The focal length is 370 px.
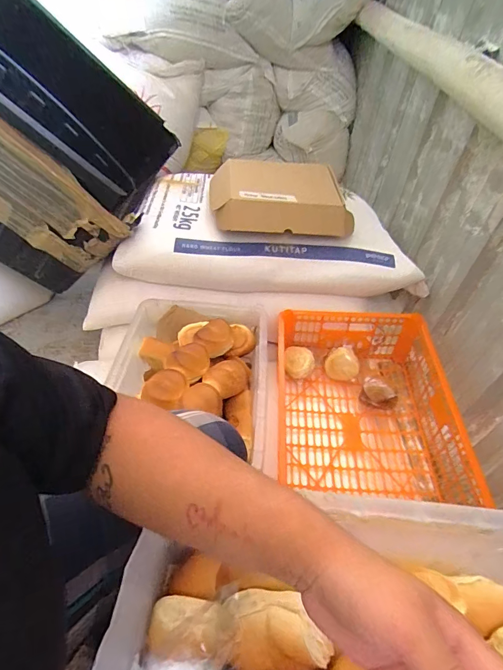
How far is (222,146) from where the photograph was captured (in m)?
1.496

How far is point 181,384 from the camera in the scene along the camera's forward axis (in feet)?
2.248

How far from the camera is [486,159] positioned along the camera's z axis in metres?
0.694

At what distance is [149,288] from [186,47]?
96.3 centimetres

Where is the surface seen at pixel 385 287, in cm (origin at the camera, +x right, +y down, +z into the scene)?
(31.3, -11.1, 86.8)

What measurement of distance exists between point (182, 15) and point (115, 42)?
261 mm

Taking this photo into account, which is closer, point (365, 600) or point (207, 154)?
point (365, 600)

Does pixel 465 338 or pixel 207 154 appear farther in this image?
pixel 207 154

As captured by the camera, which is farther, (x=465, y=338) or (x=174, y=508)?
(x=465, y=338)

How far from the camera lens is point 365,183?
1.285 m

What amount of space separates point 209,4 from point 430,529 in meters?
1.656

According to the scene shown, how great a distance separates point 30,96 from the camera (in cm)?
95.1

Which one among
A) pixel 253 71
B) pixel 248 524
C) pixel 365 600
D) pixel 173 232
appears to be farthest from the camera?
pixel 253 71

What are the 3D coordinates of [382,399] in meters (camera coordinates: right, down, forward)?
(0.276, 0.136, 0.781)

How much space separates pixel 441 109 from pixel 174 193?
0.661 metres

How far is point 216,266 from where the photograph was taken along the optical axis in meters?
0.843

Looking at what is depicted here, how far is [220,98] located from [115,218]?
972 mm

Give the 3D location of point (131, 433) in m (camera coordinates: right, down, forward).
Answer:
(-0.086, 0.070, 0.265)

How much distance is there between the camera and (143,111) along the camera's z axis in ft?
3.584

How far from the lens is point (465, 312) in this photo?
779 mm

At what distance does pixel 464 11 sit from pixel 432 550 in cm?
106.9

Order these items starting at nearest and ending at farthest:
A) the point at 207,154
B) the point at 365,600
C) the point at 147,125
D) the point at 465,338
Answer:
the point at 365,600
the point at 465,338
the point at 147,125
the point at 207,154

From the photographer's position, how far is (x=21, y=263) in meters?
0.867
